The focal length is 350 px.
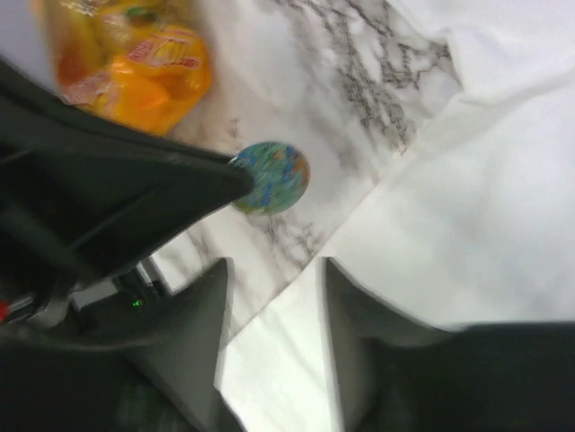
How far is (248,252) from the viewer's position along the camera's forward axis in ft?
0.928

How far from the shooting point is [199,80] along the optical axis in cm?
24.6

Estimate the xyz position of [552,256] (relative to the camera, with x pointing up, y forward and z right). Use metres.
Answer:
(-0.016, 0.144, 0.109)

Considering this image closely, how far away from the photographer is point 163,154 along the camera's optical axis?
14.3cm

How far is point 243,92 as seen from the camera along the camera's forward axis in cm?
24.2

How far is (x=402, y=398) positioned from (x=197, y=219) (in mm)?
127

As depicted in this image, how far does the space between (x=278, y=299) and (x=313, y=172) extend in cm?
10.6

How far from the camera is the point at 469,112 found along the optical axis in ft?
0.474

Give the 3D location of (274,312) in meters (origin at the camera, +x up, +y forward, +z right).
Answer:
(-0.074, 0.277, -0.012)

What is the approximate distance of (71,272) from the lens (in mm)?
145

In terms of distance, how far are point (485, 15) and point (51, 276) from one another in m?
0.202

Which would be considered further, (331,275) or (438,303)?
(438,303)

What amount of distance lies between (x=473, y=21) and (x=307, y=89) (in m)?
0.093

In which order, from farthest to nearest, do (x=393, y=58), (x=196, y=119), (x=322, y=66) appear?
(x=196, y=119), (x=322, y=66), (x=393, y=58)

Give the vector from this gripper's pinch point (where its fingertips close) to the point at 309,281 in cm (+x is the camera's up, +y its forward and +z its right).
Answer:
(-2.4, 9.4, 2.0)

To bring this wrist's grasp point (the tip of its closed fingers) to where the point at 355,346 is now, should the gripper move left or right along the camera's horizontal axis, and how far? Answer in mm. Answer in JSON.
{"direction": "right", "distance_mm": 21}

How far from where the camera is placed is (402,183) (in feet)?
0.595

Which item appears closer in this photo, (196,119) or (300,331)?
(300,331)

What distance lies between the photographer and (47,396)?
0.145ft

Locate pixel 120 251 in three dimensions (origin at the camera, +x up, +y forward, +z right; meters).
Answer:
(-0.015, 0.156, -0.075)

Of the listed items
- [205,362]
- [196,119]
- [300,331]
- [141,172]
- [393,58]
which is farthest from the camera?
[196,119]

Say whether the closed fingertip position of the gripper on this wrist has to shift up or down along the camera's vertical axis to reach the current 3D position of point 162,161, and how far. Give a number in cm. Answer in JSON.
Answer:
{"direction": "up", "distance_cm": 4.2}

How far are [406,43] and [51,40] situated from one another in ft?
0.805

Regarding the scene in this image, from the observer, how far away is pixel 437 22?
148 mm

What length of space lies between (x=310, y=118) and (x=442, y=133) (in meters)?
0.080

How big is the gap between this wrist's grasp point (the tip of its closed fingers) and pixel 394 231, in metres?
0.077

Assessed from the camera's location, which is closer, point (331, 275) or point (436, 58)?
point (331, 275)
